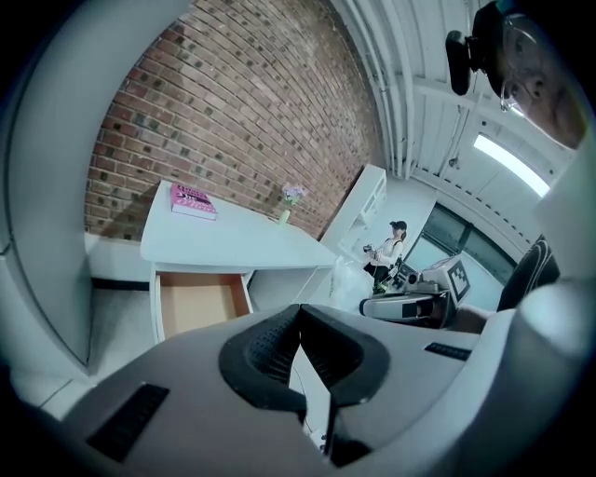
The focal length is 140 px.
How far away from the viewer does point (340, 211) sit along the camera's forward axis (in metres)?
1.905

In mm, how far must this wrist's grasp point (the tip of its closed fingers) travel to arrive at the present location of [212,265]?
296

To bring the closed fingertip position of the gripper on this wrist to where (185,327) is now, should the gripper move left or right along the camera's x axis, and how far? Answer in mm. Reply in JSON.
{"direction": "left", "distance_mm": 375}

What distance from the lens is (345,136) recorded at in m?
1.290

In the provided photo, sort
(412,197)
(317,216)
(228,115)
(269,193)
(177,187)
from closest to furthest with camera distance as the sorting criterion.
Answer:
(177,187) → (228,115) → (269,193) → (317,216) → (412,197)

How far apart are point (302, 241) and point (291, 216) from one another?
450 millimetres

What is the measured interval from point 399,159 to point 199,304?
10.360ft

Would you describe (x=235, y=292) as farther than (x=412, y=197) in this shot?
No

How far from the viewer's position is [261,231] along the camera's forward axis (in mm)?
745

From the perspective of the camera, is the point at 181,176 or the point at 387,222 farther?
the point at 387,222

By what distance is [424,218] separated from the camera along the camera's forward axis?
7.544 feet

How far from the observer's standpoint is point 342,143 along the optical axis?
132.5cm

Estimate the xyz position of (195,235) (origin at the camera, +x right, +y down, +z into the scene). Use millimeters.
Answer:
(-301, -5, 355)

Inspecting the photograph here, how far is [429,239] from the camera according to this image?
2482mm

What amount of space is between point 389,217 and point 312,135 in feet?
7.982

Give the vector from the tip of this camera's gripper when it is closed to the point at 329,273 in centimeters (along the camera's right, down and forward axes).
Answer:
(25.5, 26.3, 106.7)

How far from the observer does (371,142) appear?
167.3 cm

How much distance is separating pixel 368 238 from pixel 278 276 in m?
2.314

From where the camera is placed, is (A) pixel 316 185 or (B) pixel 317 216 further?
(B) pixel 317 216

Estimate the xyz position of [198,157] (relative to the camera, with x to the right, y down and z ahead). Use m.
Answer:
(-0.551, -0.436, 0.619)

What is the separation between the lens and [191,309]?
0.387 m

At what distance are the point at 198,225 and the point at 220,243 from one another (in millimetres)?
105

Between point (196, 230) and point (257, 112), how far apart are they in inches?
31.54

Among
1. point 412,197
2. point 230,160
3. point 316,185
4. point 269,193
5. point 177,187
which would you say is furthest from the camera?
point 412,197

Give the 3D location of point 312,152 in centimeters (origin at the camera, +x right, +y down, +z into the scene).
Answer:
(12.2, -75.7, 114.2)

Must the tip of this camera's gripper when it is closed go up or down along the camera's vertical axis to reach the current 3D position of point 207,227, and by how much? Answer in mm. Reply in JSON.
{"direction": "up", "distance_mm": 85}

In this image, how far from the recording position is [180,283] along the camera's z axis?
38.3 cm
